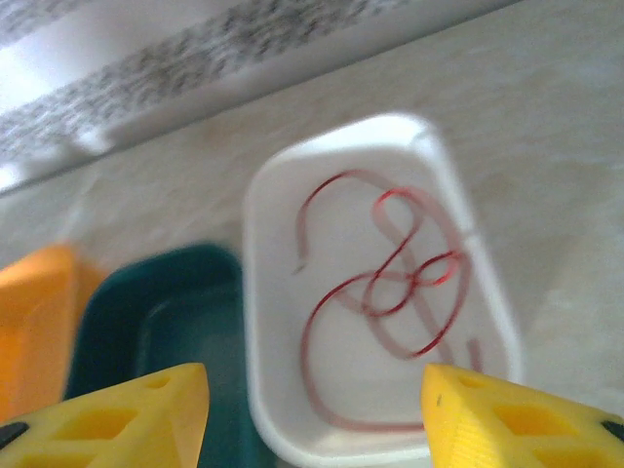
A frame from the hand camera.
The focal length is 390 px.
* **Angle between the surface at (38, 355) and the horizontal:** 1 degree
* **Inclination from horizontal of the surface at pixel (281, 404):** 85 degrees
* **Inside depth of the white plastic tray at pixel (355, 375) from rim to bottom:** 6 cm
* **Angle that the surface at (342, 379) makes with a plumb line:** 86 degrees
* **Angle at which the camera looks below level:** 54 degrees
